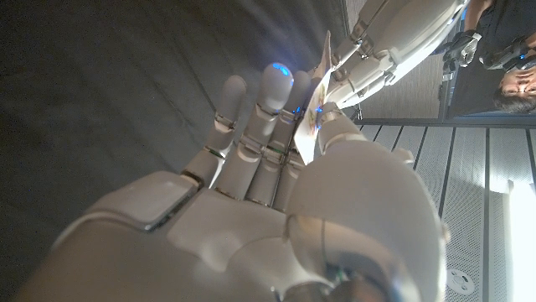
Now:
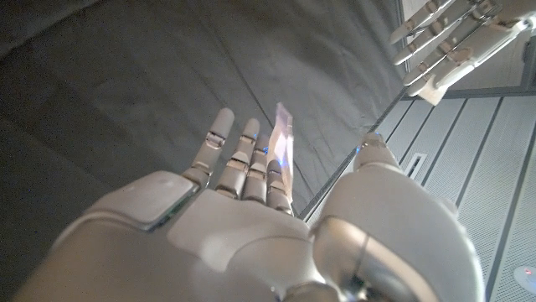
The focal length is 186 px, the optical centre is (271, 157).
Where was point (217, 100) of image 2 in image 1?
[170, 107]
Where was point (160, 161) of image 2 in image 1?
[92, 174]
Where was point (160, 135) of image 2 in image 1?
[94, 143]
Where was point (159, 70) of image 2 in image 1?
[98, 68]
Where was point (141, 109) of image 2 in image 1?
[69, 111]
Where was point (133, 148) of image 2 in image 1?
[54, 157]
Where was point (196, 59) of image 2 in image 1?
[147, 62]
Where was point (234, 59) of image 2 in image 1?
[192, 67]
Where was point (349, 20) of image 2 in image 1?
[307, 47]
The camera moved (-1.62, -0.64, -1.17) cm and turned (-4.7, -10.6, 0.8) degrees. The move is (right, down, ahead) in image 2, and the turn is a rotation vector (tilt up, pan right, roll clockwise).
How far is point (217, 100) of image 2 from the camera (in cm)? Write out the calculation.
Match in image 1: (170, 107)
Lens distortion: small
With the camera's turn undone = (170, 107) rotated by (4.7, 10.6, -0.8) degrees = (208, 96)
Shift in x = 208 - 217 = -9 px, too small to triangulate
Depth by eye ≈ 46.6 cm
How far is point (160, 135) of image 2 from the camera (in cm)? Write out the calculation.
Match in image 1: (94, 143)
Lens distortion: small
With the camera's turn undone = (94, 143) rotated by (4.7, 10.6, -0.8) degrees = (149, 132)
Shift in x = 149 - 160 = -11 px
Pixels from centre = 149 - 271 = -122 px
Depth = (focal length · move right - pixels from centre · move ahead) / shift = (186 · (-1.62) - (-122) · (-1.17)) / (-11) = (-301.32 - 142.74) / (-11) = -444.06 / (-11) = 40.4 cm
